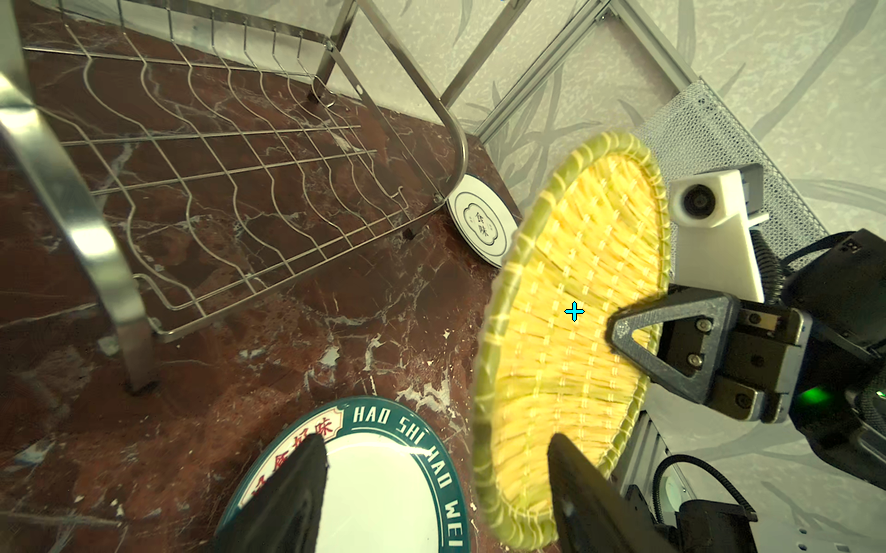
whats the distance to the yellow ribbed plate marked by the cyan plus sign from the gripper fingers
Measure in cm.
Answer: Approx. 9.9 cm
